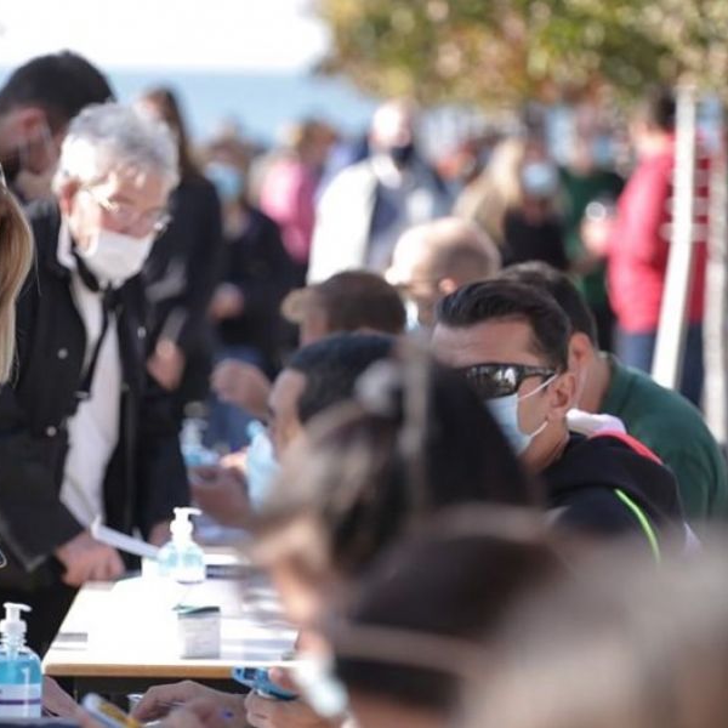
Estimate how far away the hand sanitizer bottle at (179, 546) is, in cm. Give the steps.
Edge pixels: (176, 507), (185, 583)
Physical span ≈ 17.7 cm
Span in pixels = √((185 - 176)² + (583 - 507)²) = 77 px
Focal length ≈ 4030 px
Depth = focal length · physical span / span in pixels = 4030 · 17.7 / 77 = 926.4 cm
